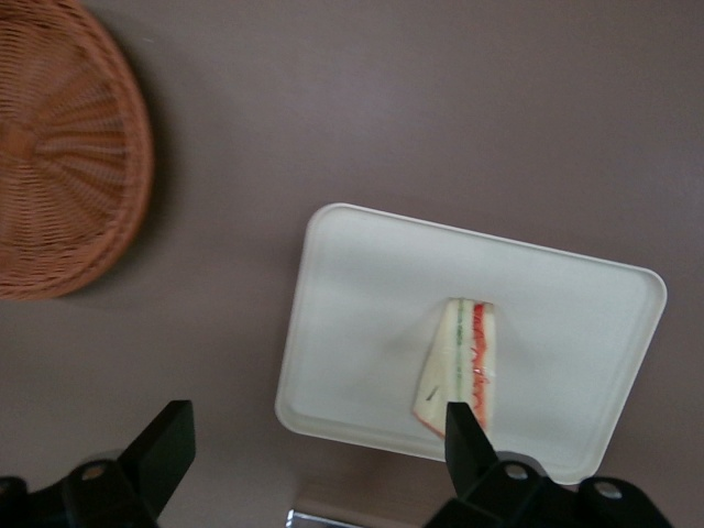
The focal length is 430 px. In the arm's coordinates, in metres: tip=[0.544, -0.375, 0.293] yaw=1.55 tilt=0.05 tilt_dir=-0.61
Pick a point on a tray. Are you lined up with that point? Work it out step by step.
Tray: pixel (363, 319)
Going straight down, the gripper lands at: (349, 262)
Gap right in the image ≈ 0.013 m
Gap up in the image ≈ -0.064 m
Image right, in the arm's axes = (cos(yaw), sin(yaw)) = (cos(1.55), sin(1.55)) = (0.021, 1.000)
Image up, in the arm's axes = (-sin(yaw), cos(yaw)) = (-1.000, 0.021)
Move = gap right * image right + gap up * image up = 0.013 * (0.021, 1.000) + (-0.064) * (-1.000, 0.021) = (0.064, 0.012) m
Target = tip + move = (0.544, -0.375) + (0.064, 0.012) = (0.608, -0.363) m
Length of the move = sqrt(0.064^2 + 0.012^2) = 0.065 m
Lined up (within 0.02 m)? 0.065 >= 0.02, so no
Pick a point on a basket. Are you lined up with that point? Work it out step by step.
Basket: pixel (55, 165)
Going straight down, the gripper lands at: (349, 262)
Gap right in the image ≈ -0.287 m
Gap up in the image ≈ 0.102 m
Image right, in the arm's axes = (cos(yaw), sin(yaw)) = (cos(1.55), sin(1.55)) = (0.021, 1.000)
Image up, in the arm's axes = (-sin(yaw), cos(yaw)) = (-1.000, 0.021)
Move = gap right * image right + gap up * image up = -0.287 * (0.021, 1.000) + 0.102 * (-1.000, 0.021) = (-0.108, -0.285) m
Target = tip + move = (0.544, -0.375) + (-0.108, -0.285) = (0.436, -0.660) m
Length of the move = sqrt((-0.108)^2 + (-0.285)^2) = 0.305 m
Lined up (within 0.02 m)? 0.305 >= 0.02, so no
